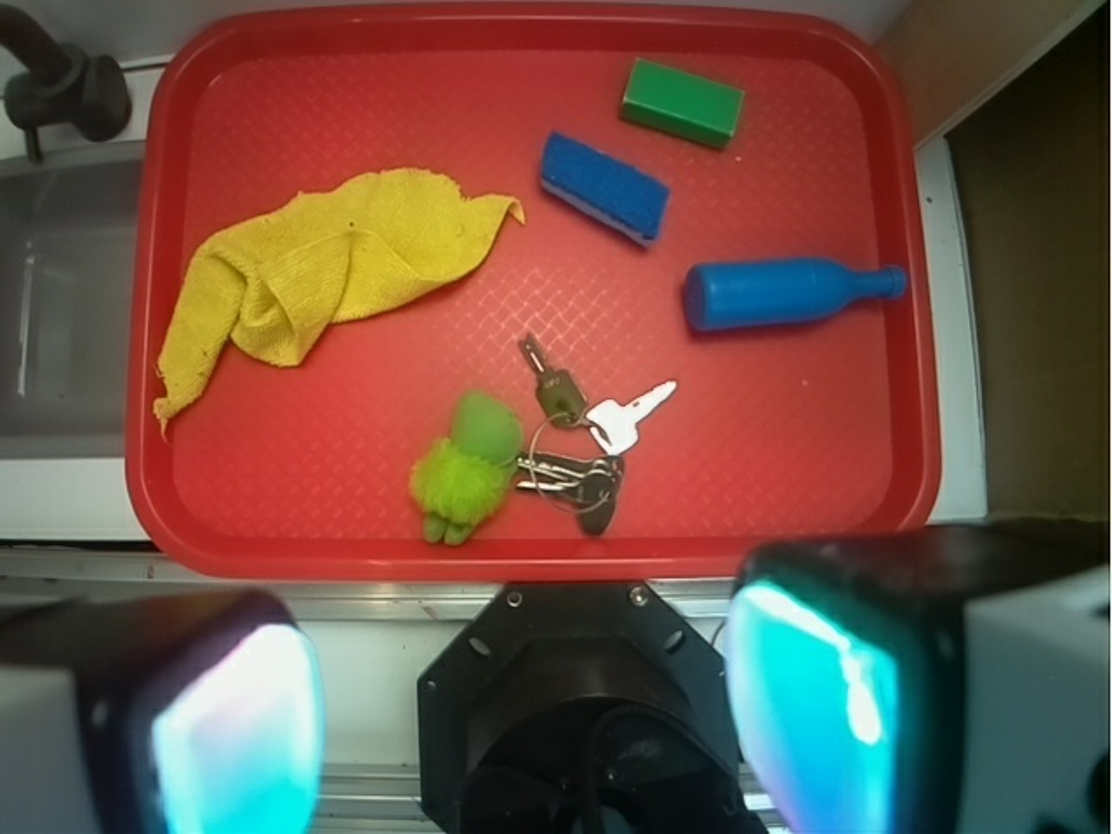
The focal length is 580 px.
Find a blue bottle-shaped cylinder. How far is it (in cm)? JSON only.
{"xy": [786, 292], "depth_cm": 30.3}
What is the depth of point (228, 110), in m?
0.333
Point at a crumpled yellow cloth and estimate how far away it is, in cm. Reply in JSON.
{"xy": [311, 270], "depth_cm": 30.4}
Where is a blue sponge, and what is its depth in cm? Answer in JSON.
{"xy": [605, 185], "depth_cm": 31.8}
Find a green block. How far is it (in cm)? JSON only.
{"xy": [681, 101], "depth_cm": 32.3}
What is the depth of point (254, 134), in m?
0.332
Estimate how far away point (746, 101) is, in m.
0.338
